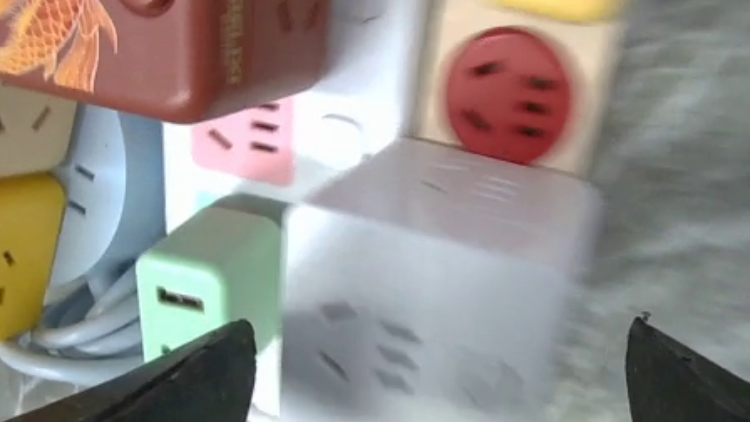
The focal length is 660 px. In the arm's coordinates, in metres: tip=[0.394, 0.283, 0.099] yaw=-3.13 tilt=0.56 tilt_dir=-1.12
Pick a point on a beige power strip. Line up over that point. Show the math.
Beige power strip: at (516, 92)
Spot straight below the gripper: (436, 339)
Error right in the image ≈ 0.009 m
Error up in the image ≈ 0.050 m
Image right, in the arm's axes = (cos(yaw), sin(yaw)) = (cos(-3.13), sin(-3.13)) = (-1.000, -0.012)
Image up, in the arm's axes = (-sin(yaw), cos(yaw)) = (0.012, -1.000)
Move = error right × image right + error up × image up = 0.009 × (-1.000, -0.012) + 0.050 × (0.012, -1.000) = (-0.008, -0.050) m
Target = tip + move = (0.394, 0.283) + (-0.008, -0.050) = (0.386, 0.233) m
Length of the move = √((-0.008)² + (-0.050)²) = 0.051 m
Lined up before the move (within 0.02 m)? 0.051 ≥ 0.02, so no
